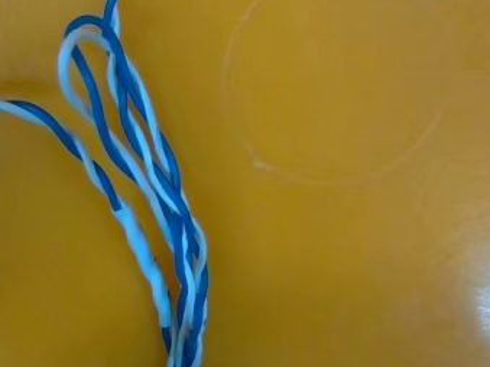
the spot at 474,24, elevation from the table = 0.0in
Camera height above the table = 3.2in
